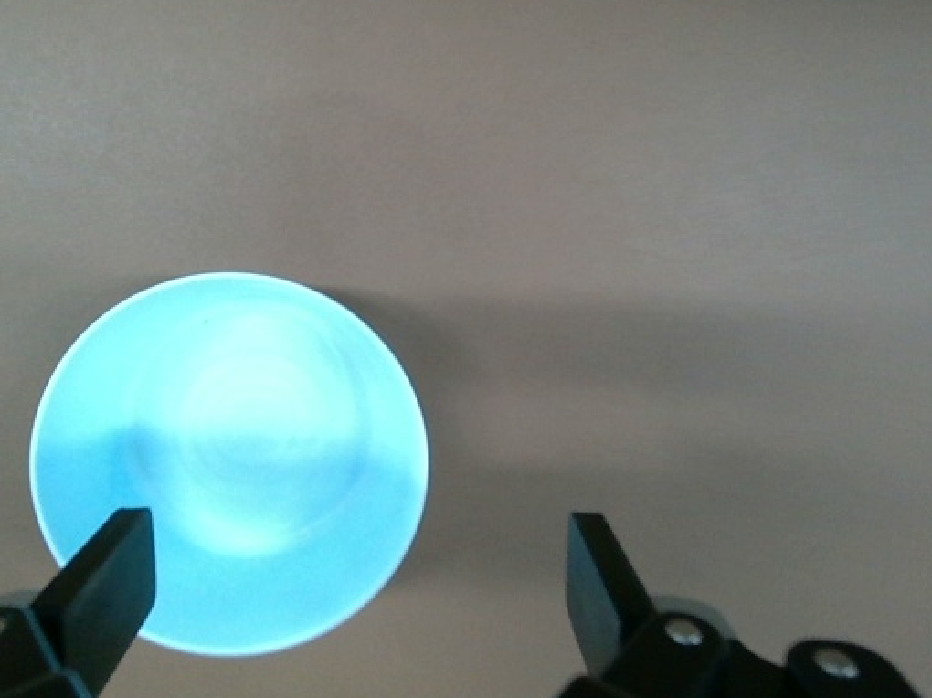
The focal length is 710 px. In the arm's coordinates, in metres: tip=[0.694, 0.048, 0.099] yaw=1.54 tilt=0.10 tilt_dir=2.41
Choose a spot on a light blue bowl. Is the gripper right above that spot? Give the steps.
Light blue bowl: pixel (233, 404)
Going straight down, the gripper lands at: (364, 432)
Gap right in the image ≈ -0.047 m
Gap up in the image ≈ 0.009 m
Image right, in the arm's axes = (cos(yaw), sin(yaw)) = (cos(1.54), sin(1.54)) = (0.031, 1.000)
Image up, in the arm's axes = (-sin(yaw), cos(yaw)) = (-1.000, 0.031)
Move = gap right × image right + gap up × image up = -0.047 × (0.031, 1.000) + 0.009 × (-1.000, 0.031) = (-0.010, -0.047) m
New position = tip + move = (0.694, 0.048) + (-0.010, -0.047) = (0.684, 0.001) m
Distance to move = √((-0.010)² + (-0.047)²) = 0.048 m
Lined up (within 0.02 m)? 0.048 ≥ 0.02, so no
